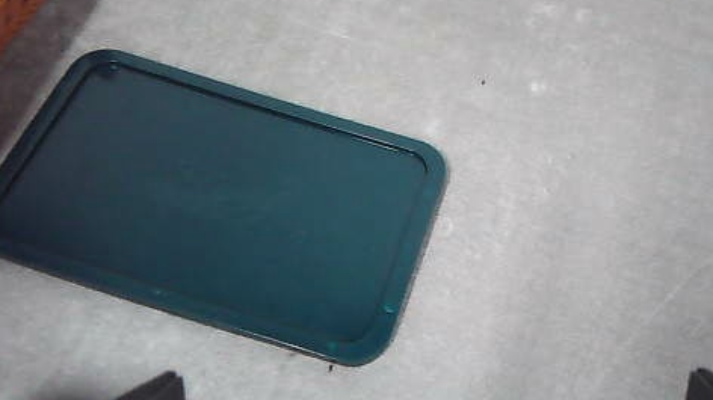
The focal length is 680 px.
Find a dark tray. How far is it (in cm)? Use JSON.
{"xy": [227, 207], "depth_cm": 43.7}
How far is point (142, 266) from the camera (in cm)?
41.3
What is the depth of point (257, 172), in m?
0.45
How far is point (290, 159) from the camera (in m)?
0.46
